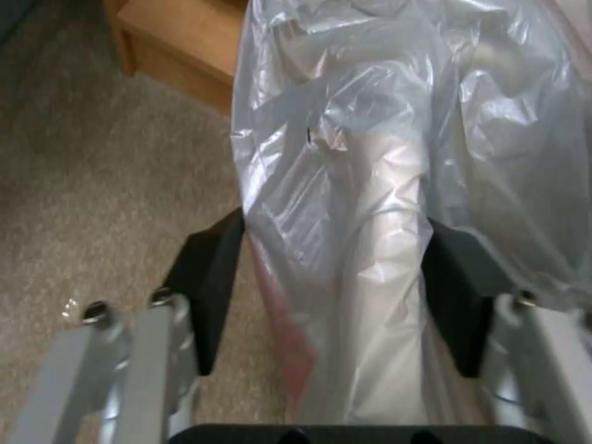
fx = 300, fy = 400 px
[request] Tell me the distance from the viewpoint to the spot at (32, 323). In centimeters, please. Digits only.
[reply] 31.3
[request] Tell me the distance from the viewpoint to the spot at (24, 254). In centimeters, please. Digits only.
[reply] 33.0
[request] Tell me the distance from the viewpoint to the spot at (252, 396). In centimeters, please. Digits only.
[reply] 35.4
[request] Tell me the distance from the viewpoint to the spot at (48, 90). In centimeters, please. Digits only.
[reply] 39.0
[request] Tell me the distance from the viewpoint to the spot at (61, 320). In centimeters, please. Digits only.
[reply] 32.0
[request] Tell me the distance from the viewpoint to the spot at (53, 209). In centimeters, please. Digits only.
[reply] 34.8
